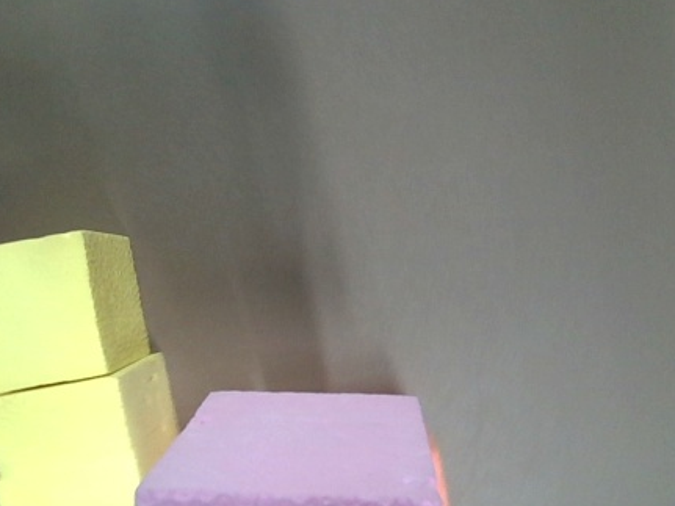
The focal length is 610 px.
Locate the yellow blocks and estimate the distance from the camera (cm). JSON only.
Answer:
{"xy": [49, 367], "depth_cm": 23.5}

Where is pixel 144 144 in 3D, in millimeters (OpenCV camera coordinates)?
(-94, -53, 302)

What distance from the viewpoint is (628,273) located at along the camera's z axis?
0.977 feet

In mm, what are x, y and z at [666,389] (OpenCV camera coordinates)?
(165, 68, 295)

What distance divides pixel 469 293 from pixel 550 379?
0.195 ft

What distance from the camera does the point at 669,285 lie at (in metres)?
0.297

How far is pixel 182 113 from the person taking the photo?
11.91 inches

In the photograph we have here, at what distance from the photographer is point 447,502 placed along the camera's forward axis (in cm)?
29.6

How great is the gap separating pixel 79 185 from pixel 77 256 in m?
0.077

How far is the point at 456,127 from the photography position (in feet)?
0.988

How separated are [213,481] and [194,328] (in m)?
0.190

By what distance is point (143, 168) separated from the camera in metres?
0.302

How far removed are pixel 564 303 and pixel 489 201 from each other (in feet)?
0.206

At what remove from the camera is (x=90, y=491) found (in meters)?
0.233

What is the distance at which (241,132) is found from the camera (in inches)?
11.89
